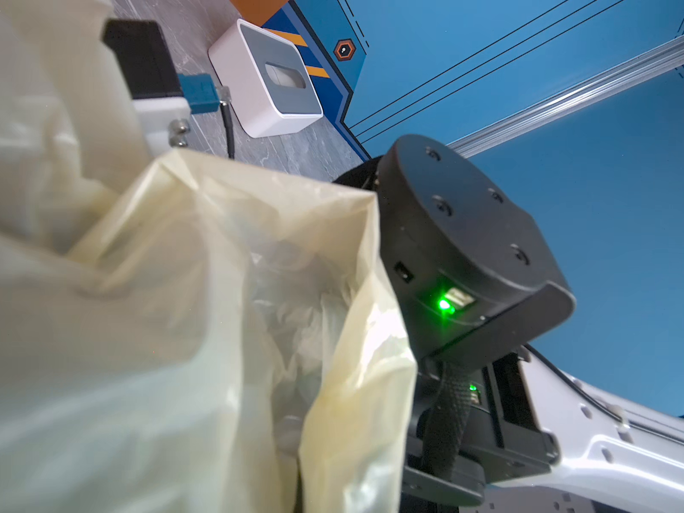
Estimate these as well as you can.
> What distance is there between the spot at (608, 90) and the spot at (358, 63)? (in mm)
Estimated: 641mm.
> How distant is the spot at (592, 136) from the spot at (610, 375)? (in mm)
Somewhere around 536mm.
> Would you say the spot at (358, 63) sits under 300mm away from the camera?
no
